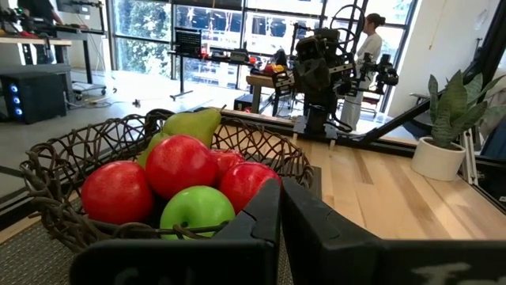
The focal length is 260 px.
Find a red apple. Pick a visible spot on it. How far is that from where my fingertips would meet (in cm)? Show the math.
Where the fingertips would meet: at (279, 190), depth ≈ 11.0 cm
Red apple: at (116, 195), depth ≈ 28.3 cm
Forward = object depth - fingertip depth = 28.3 - 11.0 = 17.3 cm
Right of the fingertips ≈ -16.5 cm
Down from the fingertips ≈ 3.6 cm
Distance = sqrt(forward^2 + right^2 + down^2) = sqrt(17.3^2 + (-16.5)^2 + 3.6^2) = 24.2 cm
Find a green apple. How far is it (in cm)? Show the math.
Pixel: (199, 207)
Opposite edges: (165, 207), (232, 205)
Span in pixels = sqrt((232 - 165)^2 + (207 - 205)^2) = 67 px
Actual span ≈ 7.0 cm
Distance = focal length * actual span / span in pixels = 260 * 7.0 / 67 = 27.2 cm
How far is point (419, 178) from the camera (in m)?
0.581
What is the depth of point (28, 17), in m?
2.662
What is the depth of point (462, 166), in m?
0.612
